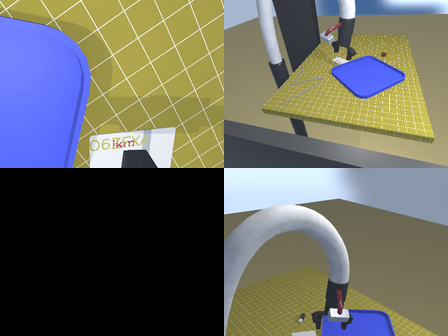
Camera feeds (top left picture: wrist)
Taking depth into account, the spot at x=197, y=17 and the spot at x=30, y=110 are 15.8 cm apart.
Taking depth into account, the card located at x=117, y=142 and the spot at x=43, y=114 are 7.6 cm apart.
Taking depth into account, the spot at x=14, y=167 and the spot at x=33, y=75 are 8.7 cm apart.
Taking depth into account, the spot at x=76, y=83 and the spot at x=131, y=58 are 5.0 cm apart.
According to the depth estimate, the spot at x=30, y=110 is 17.4 cm from the camera.
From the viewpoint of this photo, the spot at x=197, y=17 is 19.9 cm away.
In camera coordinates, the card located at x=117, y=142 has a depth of 21.1 cm.
